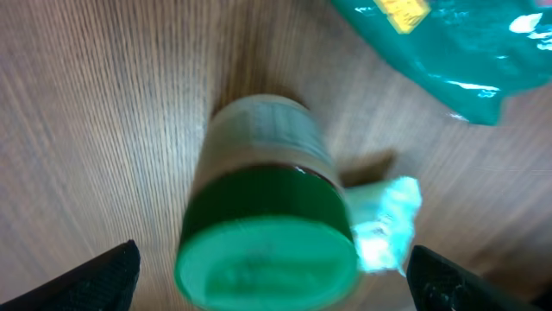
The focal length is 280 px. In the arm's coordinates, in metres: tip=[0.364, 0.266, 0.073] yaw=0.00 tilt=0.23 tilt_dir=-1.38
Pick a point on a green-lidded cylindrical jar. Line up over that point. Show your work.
Green-lidded cylindrical jar: at (263, 225)
Spot straight below the gripper: (272, 257)
Offset right in the image ≈ -0.003 m
Offset up in the image ≈ 0.022 m
Image right, in the arm's axes = (cos(yaw), sin(yaw)) = (cos(0.00), sin(0.00)) = (1.000, 0.000)
Image up, in the arm's axes = (-sin(yaw), cos(yaw)) = (0.000, 1.000)
Move = offset right * image right + offset up * image up = -0.003 * (1.000, 0.000) + 0.022 * (0.000, 1.000) = (-0.003, 0.022) m
New position = tip + move = (0.364, 0.266) + (-0.003, 0.022) = (0.361, 0.288) m
Length of the move = sqrt((-0.003)^2 + 0.022^2) = 0.022 m
Lined up before the move (within 0.02 m)? 0.022 >= 0.02, so no
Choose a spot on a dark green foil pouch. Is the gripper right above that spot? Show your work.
Dark green foil pouch: at (448, 43)
Spot straight below the gripper: (272, 257)
Offset right in the image ≈ 0.078 m
Offset up in the image ≈ 0.050 m
Image right, in the arm's axes = (cos(yaw), sin(yaw)) = (cos(0.00), sin(0.00)) = (1.000, 0.000)
Image up, in the arm's axes = (-sin(yaw), cos(yaw)) = (0.000, 1.000)
Move = offset right * image right + offset up * image up = 0.078 * (1.000, 0.000) + 0.050 * (0.000, 1.000) = (0.078, 0.050) m
New position = tip + move = (0.364, 0.266) + (0.078, 0.050) = (0.442, 0.316) m
Length of the move = sqrt(0.078^2 + 0.050^2) = 0.093 m
Lined up (within 0.02 m)? 0.093 >= 0.02, so no
